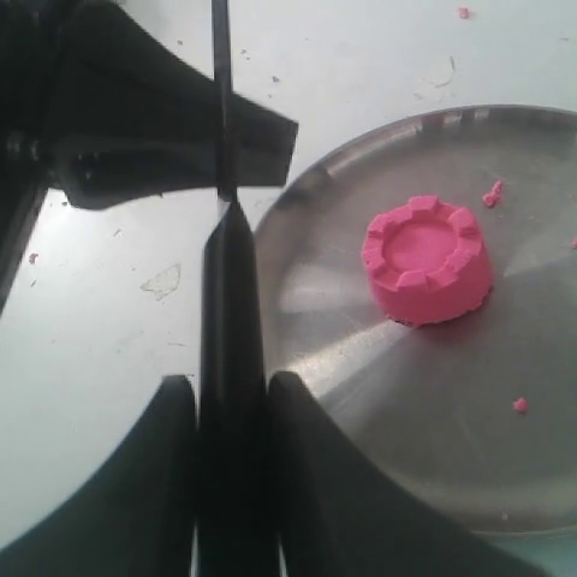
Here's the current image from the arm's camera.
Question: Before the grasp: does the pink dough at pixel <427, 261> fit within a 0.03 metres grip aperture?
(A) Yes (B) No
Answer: (B)

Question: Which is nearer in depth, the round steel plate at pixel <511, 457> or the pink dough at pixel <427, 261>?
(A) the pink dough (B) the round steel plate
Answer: (B)

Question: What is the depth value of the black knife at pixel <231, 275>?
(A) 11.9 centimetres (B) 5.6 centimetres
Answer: (A)

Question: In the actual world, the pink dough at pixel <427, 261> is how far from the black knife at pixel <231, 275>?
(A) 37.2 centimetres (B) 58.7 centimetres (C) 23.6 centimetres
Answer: (C)

